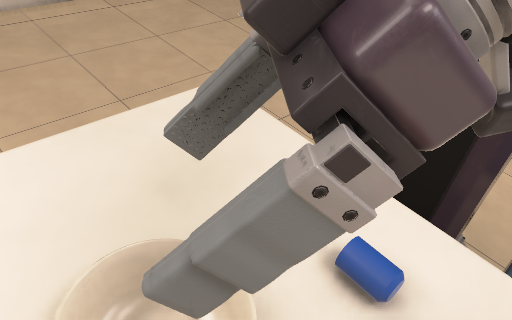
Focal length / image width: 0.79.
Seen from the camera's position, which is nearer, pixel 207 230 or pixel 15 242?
pixel 207 230

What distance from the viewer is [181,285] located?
0.475ft

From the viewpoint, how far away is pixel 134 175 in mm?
357

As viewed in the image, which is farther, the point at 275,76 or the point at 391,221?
the point at 391,221

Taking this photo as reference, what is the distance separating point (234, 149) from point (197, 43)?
2.020 metres

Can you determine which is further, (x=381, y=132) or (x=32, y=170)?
(x=32, y=170)

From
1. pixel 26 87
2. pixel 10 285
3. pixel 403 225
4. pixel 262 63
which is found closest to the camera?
pixel 262 63

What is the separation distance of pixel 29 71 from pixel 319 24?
2067 millimetres

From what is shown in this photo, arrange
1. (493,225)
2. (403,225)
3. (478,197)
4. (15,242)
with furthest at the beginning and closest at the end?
(493,225)
(478,197)
(403,225)
(15,242)

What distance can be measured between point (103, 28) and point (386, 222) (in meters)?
2.335

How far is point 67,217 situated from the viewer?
314 millimetres

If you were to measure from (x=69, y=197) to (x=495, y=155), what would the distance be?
748 mm

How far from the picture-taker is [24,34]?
7.048 ft

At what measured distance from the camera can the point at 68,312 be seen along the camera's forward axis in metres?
0.215

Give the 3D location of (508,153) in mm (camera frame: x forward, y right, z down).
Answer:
(764, 475, -12)

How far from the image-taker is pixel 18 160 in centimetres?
35.6

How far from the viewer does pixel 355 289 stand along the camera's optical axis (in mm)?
292

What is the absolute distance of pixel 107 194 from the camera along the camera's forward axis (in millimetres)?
337

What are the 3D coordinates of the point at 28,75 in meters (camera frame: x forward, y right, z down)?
(1.843, -1.033, -0.384)

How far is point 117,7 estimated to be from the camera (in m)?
2.568

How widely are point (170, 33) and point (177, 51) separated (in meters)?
0.235

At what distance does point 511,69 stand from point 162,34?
2.334 meters

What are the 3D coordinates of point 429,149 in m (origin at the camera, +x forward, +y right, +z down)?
(0.133, 0.057, -0.003)
